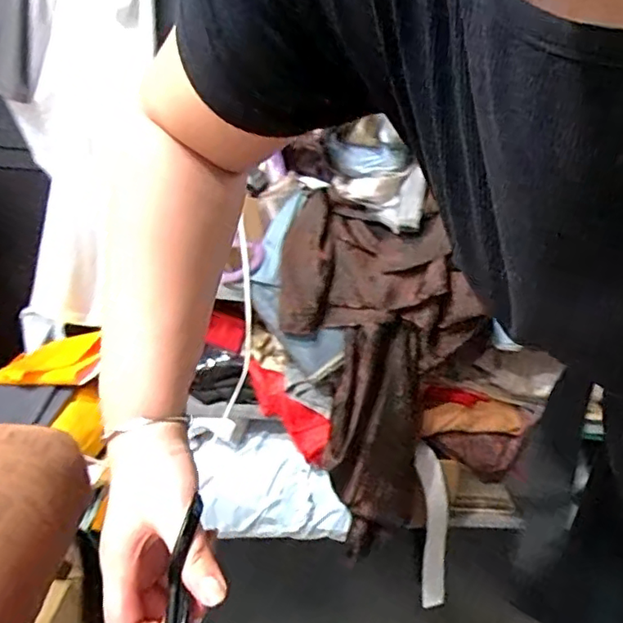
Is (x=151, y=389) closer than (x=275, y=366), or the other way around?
(x=151, y=389)

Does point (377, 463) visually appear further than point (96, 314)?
No

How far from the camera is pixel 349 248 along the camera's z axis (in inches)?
41.52

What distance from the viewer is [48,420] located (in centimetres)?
103.5

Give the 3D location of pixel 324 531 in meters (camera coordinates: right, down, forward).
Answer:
(0.025, 0.432, 1.176)

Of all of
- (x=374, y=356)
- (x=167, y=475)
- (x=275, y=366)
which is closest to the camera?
(x=167, y=475)

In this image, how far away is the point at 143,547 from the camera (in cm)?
37.5

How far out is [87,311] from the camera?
4.139 feet

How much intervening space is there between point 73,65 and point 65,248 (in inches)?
13.96

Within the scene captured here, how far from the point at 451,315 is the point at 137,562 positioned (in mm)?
767

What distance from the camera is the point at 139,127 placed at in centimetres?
129.0

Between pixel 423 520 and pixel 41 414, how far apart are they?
2.471 ft

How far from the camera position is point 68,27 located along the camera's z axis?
111.5cm

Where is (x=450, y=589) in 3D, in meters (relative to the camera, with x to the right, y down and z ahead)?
(0.314, 0.629, 1.359)

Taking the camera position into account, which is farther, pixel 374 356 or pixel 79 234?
pixel 79 234

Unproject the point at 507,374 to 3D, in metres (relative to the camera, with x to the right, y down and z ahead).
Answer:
(0.396, 0.126, 1.212)

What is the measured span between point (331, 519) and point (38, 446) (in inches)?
31.00

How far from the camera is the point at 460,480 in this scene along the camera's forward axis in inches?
48.07

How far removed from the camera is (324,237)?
1057 millimetres

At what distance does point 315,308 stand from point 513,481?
0.57 m

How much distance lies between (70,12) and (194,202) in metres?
0.89

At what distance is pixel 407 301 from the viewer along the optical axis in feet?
3.38

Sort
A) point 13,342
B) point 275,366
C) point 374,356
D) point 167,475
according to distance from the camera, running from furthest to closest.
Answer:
1. point 13,342
2. point 275,366
3. point 374,356
4. point 167,475
